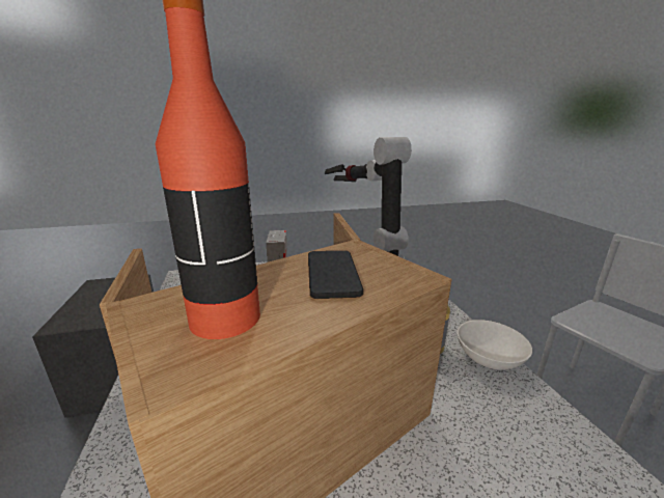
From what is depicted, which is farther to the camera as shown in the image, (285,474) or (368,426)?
(368,426)

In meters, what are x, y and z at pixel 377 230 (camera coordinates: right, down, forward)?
(0.145, -0.058, 1.043)

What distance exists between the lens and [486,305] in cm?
262.8

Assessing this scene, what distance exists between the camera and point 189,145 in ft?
0.850

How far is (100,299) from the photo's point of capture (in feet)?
5.673

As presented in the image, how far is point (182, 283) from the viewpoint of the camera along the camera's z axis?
0.318m

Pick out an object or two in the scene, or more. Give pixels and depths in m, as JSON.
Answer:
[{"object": "phone", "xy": [333, 275], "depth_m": 0.445}, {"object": "bowl", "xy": [494, 344], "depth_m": 0.698}, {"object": "bottle", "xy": [205, 186], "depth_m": 0.272}]

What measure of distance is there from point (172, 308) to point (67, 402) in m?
1.769

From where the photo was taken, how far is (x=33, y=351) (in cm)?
207.8

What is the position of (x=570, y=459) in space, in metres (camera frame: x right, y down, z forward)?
(0.344, 0.304, 0.470)

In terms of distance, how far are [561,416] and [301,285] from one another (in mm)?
490

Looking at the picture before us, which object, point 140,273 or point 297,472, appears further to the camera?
point 140,273

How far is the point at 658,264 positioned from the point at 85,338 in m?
2.706

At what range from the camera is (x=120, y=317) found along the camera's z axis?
14.19 inches

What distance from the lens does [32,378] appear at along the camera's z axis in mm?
1862

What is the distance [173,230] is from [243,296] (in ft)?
0.293

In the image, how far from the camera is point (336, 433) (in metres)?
0.392
